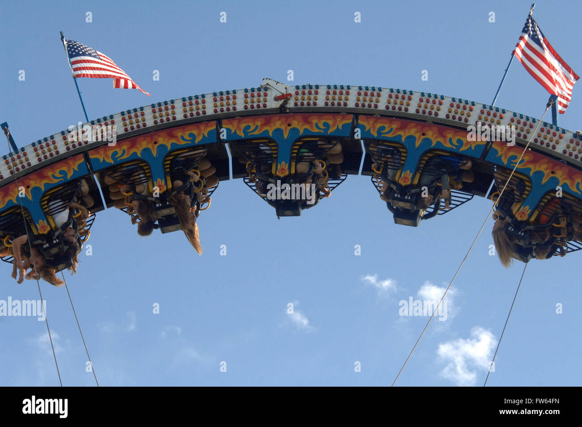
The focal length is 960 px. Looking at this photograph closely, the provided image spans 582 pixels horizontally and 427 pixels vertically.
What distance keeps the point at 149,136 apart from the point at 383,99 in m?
7.46

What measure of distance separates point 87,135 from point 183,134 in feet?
9.95

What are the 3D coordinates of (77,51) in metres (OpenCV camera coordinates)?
(-7.06, -5.36, 31.80)

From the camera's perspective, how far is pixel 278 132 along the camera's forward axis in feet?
98.6

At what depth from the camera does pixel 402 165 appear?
98.0 feet

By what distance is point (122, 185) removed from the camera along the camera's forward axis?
100ft

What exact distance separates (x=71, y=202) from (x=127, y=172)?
6.78 ft

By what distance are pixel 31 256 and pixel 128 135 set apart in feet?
15.9

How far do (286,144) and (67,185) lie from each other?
7117mm

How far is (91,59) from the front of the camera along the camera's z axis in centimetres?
3156

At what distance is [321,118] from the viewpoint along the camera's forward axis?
98.7 feet

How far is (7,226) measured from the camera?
30.6 meters

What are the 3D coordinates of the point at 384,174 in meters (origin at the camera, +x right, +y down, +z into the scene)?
(2.96, -1.21, 30.30)

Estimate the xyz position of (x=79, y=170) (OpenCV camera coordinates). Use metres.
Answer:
(-6.70, -1.37, 30.41)

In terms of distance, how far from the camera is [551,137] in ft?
95.7

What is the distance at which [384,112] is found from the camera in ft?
98.1

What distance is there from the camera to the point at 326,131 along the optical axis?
30.0 meters

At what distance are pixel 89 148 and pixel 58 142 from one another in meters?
0.99
